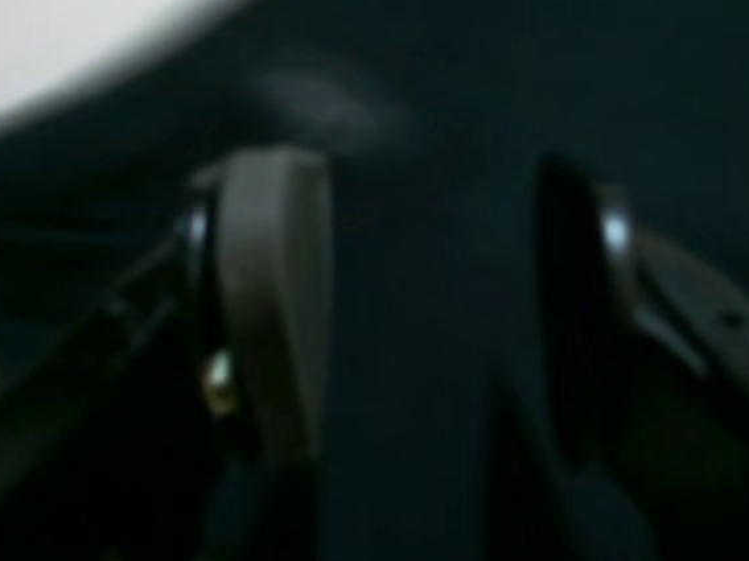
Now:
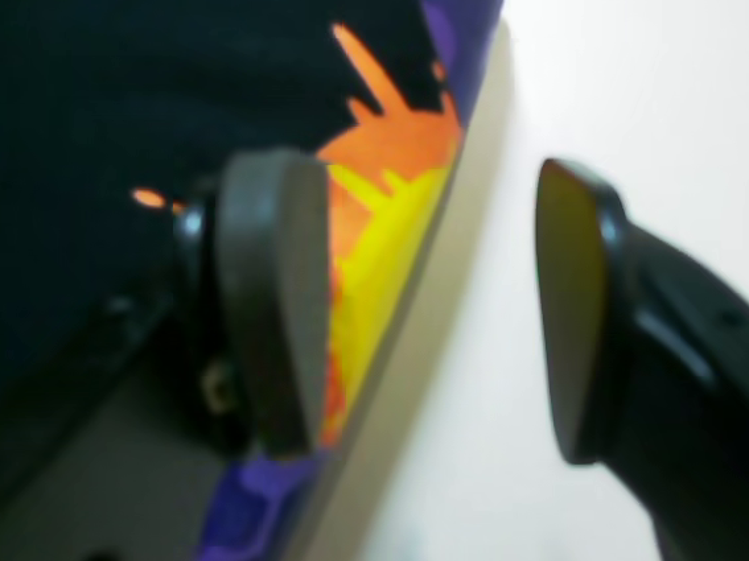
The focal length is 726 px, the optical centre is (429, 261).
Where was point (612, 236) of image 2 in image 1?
on the gripper
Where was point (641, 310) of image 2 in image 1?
on the gripper
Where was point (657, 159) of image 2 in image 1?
out of view
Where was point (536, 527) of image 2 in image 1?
out of view
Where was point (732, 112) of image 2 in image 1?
out of view
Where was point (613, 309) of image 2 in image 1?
on the gripper
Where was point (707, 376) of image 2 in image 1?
on the gripper
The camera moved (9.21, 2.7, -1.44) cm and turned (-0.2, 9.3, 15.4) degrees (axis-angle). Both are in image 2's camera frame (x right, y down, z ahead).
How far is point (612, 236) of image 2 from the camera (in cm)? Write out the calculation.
Same point in image 1: it moves with the camera, so can't triangulate
Depth ≈ 8.9 cm
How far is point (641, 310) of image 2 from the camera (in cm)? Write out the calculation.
Same point in image 1: it moves with the camera, so can't triangulate
Depth ≈ 8.4 cm
